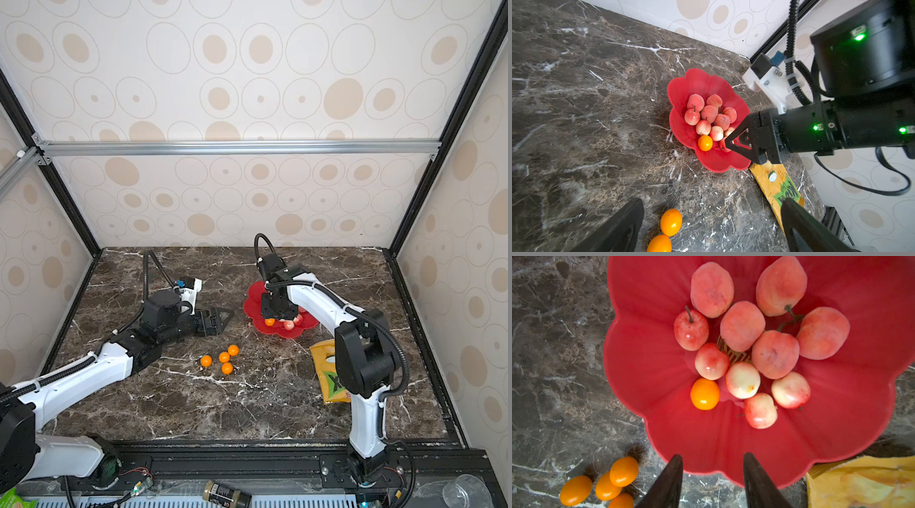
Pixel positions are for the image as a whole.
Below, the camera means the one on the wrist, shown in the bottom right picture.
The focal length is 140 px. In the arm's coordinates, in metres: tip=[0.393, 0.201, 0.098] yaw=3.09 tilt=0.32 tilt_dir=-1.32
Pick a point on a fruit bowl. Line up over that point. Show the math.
Fruit bowl: pixel (642, 347)
Going straight down, the gripper lands at: (719, 417)
Error right in the picture ≈ -0.077 m
Error up in the picture ≈ 0.073 m
Picture right, in the arm's axes = (cos(yaw), sin(yaw)) = (cos(3.09), sin(3.09)) = (-0.999, 0.052)
Picture up, in the arm's axes = (-sin(yaw), cos(yaw)) = (-0.052, -0.999)
Move = error right · picture right + error up · picture up = -0.077 · (-0.999, 0.052) + 0.073 · (-0.052, -0.999) = (0.073, -0.077) m
New position = tip + move = (0.393, 0.201) + (0.073, -0.077) = (0.466, 0.124) m
Length of the move = √(0.073² + (-0.077)²) = 0.106 m
Already lined up (within 0.02 m)? 0.106 ≥ 0.02, so no
